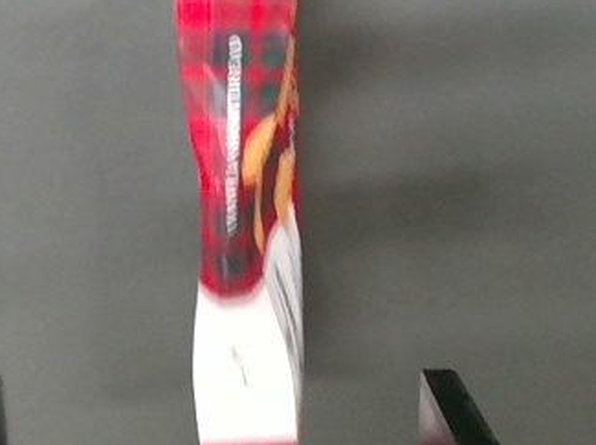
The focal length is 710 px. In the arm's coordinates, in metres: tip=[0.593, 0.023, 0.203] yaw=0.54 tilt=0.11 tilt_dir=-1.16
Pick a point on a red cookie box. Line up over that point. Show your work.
Red cookie box: at (246, 213)
Where the gripper would land: (228, 222)
Offset right in the image: about 0.006 m
Offset up in the image: about 0.002 m
Image right, in the arm's axes = (cos(yaw), sin(yaw)) = (cos(0.54), sin(0.54)) = (0.858, 0.514)
Image up, in the arm's axes = (-sin(yaw), cos(yaw)) = (-0.514, 0.858)
Move = offset right * image right + offset up * image up = 0.006 * (0.858, 0.514) + 0.002 * (-0.514, 0.858) = (0.004, 0.005) m
New position = tip + move = (0.593, 0.023) + (0.004, 0.005) = (0.597, 0.028) m
Length of the move = sqrt(0.004^2 + 0.005^2) = 0.006 m
Lined up before moving (within 0.02 m)? 0.006 < 0.02, so yes
